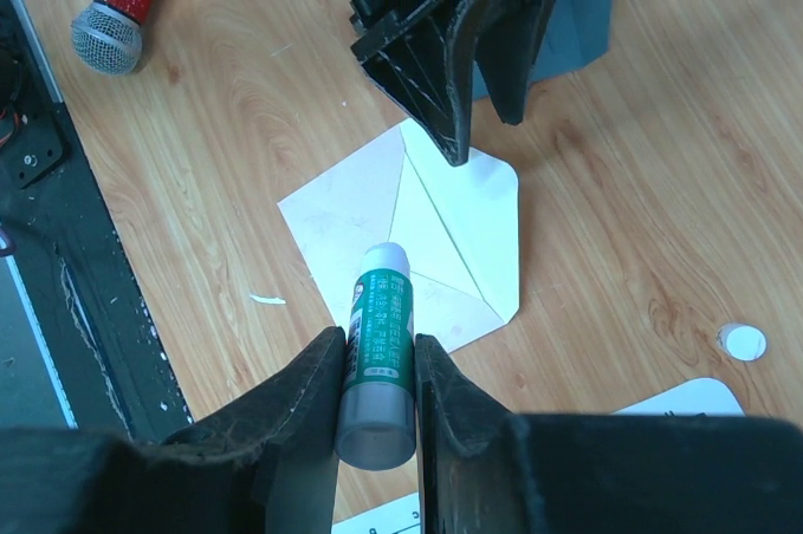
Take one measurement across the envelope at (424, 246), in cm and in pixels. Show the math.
True size ≈ 16.1 cm
Endpoints: (372, 142), (471, 340)
Size in the image = √((471 − 372)² + (340 − 142)²) = 221 px
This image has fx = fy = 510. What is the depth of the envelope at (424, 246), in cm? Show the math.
Depth = focal length × true size ÷ size in the image = 510 × 16.1 ÷ 221 = 37.2 cm
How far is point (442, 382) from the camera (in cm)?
10.2
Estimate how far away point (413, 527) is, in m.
0.366
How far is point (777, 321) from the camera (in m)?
0.296
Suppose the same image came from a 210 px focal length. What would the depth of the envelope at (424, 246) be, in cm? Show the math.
Depth = focal length × true size ÷ size in the image = 210 × 16.1 ÷ 221 = 15.3 cm
